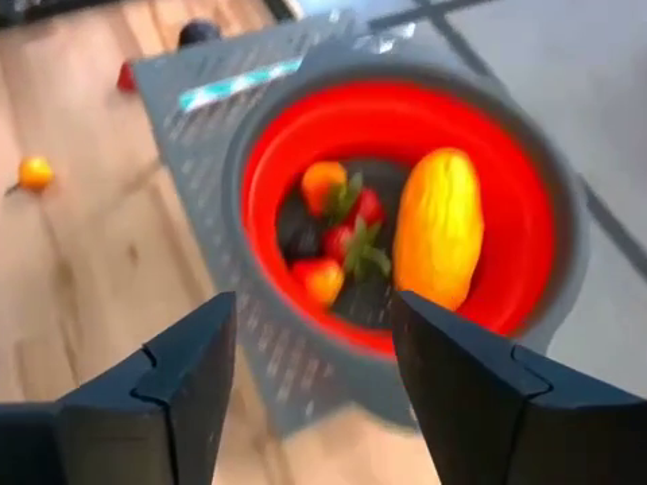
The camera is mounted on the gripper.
| larger camera distance the point at (143, 175) or the point at (608, 244) | the point at (608, 244) |
| straight-line distance the point at (427, 111) to the point at (278, 306) | 177 mm |
| front-most of the point at (278, 306), the point at (415, 97) | the point at (278, 306) |
| depth difference (the point at (28, 311) farther than the point at (465, 385)) | 313 mm |
| camera-to-point at (427, 111) distance | 303 mm |
